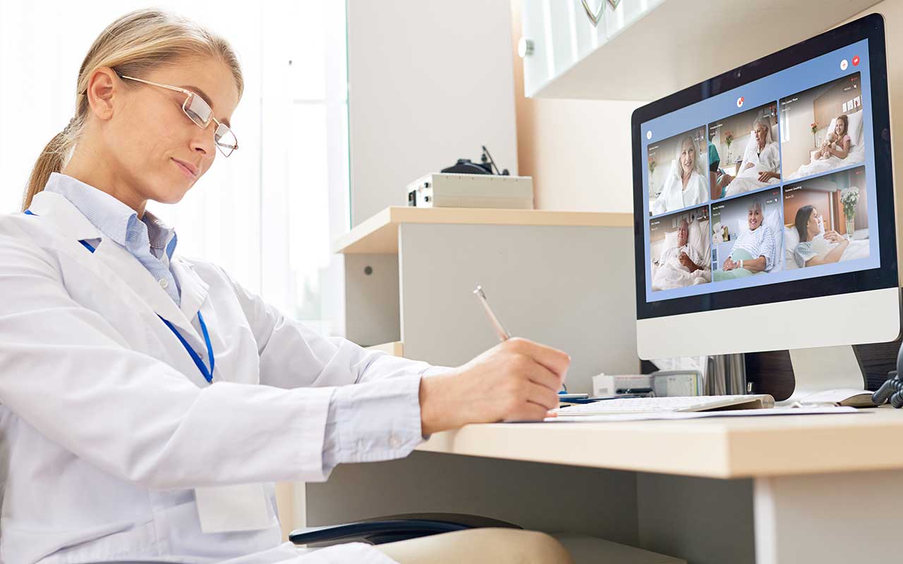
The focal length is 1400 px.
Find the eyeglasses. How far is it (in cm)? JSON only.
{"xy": [200, 116], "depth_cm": 176.9}
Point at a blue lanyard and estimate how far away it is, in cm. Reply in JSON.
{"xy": [177, 334], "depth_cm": 166.3}
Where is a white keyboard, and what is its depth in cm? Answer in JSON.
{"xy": [671, 405], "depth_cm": 162.4}
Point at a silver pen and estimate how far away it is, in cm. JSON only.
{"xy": [499, 323], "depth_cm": 152.0}
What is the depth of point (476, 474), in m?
2.160
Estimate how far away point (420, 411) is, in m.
1.414
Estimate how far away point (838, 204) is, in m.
1.671
